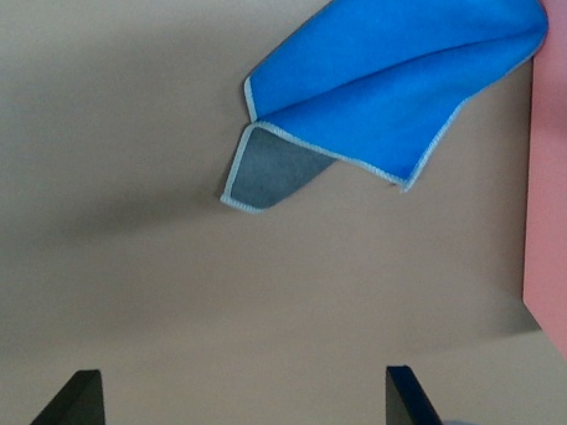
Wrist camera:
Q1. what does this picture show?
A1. a blue cloth with pale stitched edges and a grey patch showing at one corner, near a pink object on a plain beige-grey surface, with two dark gripper fingertips at the bottom.

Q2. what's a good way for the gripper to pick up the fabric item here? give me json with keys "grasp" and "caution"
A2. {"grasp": "pinch a raised fold of the fabric between the fingers and lift slowly", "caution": "it's thin and floppy, so don't press the fingers hard into the surface below"}

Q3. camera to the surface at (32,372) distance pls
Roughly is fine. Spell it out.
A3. Forty-seven centimetres

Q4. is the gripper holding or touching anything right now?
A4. no, its fingers are apart and don't seem to be holding anything.

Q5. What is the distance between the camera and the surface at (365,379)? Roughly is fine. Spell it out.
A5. Fifty-one centimetres

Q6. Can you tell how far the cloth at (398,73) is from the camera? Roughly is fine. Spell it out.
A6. Thirty-seven centimetres

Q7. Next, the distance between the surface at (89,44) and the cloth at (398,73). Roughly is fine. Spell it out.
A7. Twenty-three centimetres

